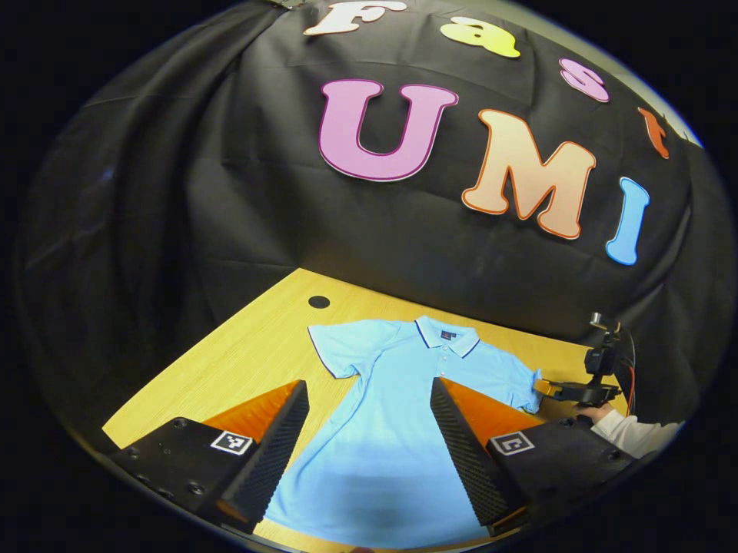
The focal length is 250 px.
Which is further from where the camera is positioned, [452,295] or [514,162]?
[452,295]

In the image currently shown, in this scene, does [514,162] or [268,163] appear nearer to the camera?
[514,162]

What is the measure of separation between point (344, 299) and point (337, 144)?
431 mm

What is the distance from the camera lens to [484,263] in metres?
0.55

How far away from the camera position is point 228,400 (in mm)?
287

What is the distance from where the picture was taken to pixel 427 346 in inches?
19.26

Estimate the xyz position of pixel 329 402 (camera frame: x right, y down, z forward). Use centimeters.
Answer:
(-6.3, 22.3, 33.3)

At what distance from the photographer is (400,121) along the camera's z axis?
1.448ft

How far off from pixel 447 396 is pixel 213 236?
76.2cm

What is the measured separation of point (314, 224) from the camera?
0.61m

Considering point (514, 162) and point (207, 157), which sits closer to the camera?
point (514, 162)

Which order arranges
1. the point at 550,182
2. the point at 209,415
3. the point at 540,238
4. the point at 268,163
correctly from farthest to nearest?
the point at 268,163 > the point at 540,238 > the point at 550,182 > the point at 209,415

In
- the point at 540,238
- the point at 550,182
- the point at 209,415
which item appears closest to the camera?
the point at 209,415

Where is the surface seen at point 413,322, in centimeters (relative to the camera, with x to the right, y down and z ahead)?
(10.7, 12.4, 57.0)

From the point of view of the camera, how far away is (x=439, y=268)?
585 millimetres

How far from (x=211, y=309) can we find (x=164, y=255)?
294 mm

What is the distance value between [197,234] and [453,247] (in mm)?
746

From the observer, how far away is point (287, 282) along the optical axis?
2.086 ft

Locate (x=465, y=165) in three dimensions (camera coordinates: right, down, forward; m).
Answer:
(0.208, -0.276, 0.456)

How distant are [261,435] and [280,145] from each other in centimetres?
66.1

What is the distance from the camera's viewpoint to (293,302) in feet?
1.83

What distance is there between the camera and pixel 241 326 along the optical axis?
1.458 feet

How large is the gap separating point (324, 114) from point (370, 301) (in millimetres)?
553
